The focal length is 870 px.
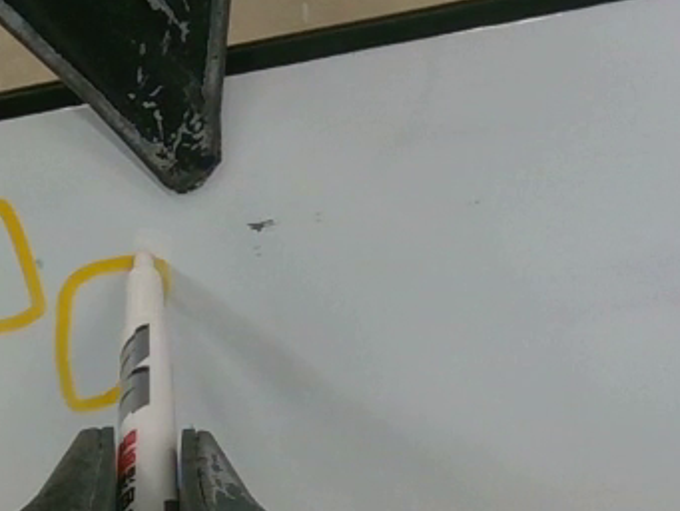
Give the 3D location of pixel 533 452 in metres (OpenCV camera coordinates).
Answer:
(0.045, 0.048, 0.219)

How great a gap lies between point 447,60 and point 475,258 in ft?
0.14

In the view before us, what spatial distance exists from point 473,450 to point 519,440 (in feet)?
0.04

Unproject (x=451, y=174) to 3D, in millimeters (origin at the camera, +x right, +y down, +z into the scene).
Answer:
(22, -17, 192)

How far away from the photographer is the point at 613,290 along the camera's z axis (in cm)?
20.8

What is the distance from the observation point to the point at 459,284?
0.659 ft

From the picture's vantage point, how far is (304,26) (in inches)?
15.67

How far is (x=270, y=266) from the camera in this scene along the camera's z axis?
0.19 m

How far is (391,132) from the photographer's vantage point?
7.35 inches

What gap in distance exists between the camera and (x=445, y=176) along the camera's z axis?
0.19 meters

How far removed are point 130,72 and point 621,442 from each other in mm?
145

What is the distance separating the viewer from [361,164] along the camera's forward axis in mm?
188

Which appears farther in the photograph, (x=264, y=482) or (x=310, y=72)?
(x=264, y=482)

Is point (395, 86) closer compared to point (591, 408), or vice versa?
point (395, 86)

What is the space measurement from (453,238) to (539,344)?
0.112ft

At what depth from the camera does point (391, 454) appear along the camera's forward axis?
0.695 feet

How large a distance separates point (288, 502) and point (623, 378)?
0.273ft

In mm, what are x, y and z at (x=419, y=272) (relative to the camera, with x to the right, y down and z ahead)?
(16, 4, 198)

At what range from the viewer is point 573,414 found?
217 millimetres

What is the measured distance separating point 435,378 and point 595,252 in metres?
0.04

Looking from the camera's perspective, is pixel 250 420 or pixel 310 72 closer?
pixel 310 72
